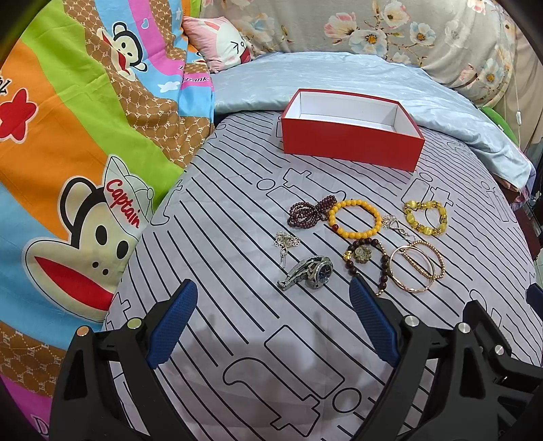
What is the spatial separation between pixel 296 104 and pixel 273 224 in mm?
290

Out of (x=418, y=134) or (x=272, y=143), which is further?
(x=272, y=143)

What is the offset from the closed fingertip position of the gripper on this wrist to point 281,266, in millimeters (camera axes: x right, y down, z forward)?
(11, 13, 83)

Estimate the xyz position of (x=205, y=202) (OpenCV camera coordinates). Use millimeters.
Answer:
(-90, -25, 278)

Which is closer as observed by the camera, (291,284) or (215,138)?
(291,284)

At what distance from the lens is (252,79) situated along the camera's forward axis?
57.5 cm

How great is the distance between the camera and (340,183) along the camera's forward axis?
0.280 meters

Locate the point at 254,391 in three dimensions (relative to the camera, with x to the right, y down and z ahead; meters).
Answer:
(-0.015, 0.146, 0.133)

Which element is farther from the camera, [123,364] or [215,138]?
[215,138]

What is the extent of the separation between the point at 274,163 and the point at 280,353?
26.6cm

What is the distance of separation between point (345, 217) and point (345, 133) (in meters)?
0.131

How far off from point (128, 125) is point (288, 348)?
0.433 metres

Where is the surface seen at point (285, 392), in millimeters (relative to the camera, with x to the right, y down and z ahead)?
(12, 145, 131)

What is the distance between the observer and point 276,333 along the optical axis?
169mm

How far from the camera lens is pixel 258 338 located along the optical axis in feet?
0.549

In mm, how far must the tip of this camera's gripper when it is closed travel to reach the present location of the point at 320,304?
82

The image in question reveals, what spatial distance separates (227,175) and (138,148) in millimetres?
170

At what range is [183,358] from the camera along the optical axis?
155 millimetres

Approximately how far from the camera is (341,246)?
0.220 meters

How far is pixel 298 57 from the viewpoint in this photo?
32.67 inches

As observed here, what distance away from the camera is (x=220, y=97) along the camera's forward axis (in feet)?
1.563

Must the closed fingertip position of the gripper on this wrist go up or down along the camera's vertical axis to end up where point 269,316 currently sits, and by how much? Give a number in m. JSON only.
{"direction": "down", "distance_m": 0.055}

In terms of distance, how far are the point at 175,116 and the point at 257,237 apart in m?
0.381

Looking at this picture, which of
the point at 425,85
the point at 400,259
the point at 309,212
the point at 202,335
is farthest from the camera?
the point at 425,85

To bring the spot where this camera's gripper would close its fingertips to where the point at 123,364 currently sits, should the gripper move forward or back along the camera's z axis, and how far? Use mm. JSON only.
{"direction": "back", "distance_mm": 87}

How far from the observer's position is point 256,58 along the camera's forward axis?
0.905 m

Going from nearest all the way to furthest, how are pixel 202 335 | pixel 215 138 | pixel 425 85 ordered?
1. pixel 202 335
2. pixel 215 138
3. pixel 425 85
